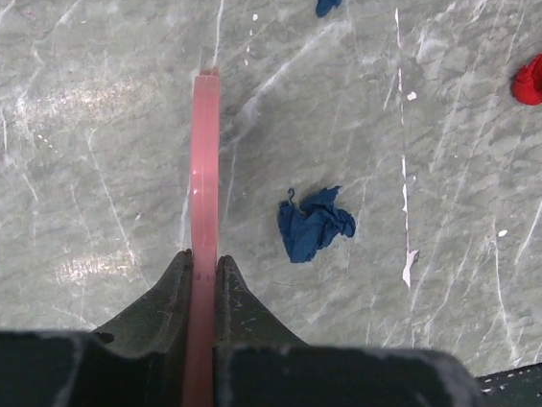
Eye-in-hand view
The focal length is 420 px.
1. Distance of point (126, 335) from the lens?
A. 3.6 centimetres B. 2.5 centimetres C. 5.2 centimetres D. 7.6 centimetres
D
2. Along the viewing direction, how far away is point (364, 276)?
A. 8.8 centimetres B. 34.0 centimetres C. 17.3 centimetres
B
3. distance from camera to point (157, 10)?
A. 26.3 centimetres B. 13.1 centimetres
A
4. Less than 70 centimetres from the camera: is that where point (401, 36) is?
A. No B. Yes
B
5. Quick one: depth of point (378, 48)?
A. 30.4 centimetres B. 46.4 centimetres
A
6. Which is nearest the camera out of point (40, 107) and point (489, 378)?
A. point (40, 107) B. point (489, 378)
A
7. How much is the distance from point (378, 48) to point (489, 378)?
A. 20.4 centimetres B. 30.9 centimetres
B
